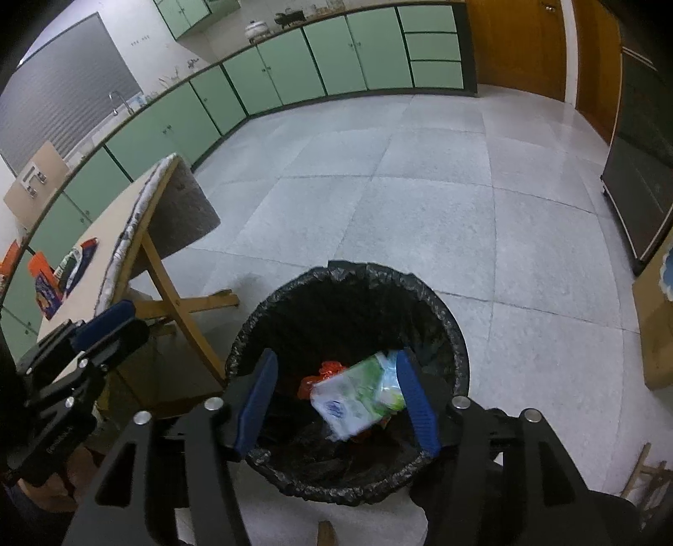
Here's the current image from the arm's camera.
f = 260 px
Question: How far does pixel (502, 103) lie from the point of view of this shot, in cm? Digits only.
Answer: 119.9

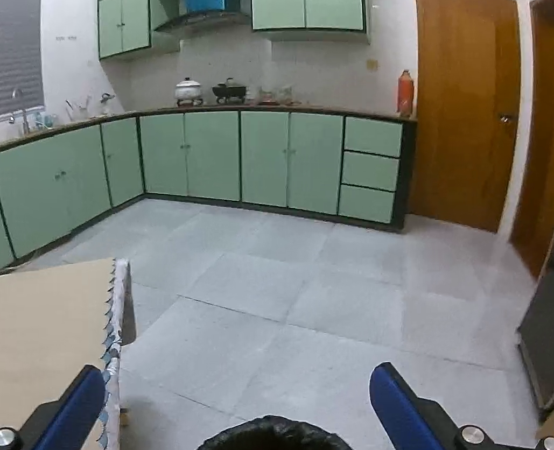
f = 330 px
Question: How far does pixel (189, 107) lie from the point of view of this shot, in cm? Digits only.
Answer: 245.9

